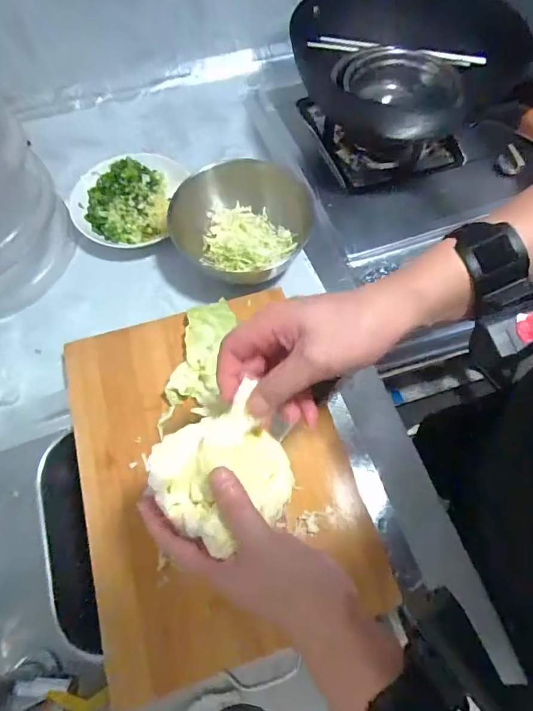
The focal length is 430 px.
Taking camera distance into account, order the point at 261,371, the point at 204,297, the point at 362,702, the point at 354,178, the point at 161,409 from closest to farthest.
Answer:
the point at 362,702, the point at 261,371, the point at 161,409, the point at 204,297, the point at 354,178

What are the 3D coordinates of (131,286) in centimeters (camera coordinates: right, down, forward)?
(-18.9, -9.7, 60.6)

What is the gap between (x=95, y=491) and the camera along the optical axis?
1.397 ft

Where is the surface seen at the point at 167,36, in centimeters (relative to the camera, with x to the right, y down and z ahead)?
(-16.8, -54.0, 73.4)

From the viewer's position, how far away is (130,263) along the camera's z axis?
1.993 ft

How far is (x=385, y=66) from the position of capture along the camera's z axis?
648 millimetres

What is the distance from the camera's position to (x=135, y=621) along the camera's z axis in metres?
0.385

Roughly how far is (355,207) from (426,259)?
38.1cm

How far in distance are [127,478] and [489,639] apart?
370mm

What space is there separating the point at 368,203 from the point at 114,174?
37.3 centimetres

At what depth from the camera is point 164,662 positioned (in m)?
0.376

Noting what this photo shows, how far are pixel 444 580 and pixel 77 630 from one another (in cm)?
36.4

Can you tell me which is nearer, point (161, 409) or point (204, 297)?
point (161, 409)

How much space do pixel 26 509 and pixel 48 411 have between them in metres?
0.112

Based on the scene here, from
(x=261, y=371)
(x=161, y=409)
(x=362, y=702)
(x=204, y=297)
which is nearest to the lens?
(x=362, y=702)

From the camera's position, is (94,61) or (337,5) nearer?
(337,5)

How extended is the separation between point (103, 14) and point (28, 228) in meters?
0.387

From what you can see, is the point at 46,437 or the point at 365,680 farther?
the point at 46,437

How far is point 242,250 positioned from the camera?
0.581 meters

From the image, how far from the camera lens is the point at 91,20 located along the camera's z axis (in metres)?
0.680

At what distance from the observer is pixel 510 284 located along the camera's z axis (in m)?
0.284

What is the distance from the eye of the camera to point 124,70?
2.484 ft

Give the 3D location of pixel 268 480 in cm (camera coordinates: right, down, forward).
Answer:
(0.2, 9.2, 32.0)
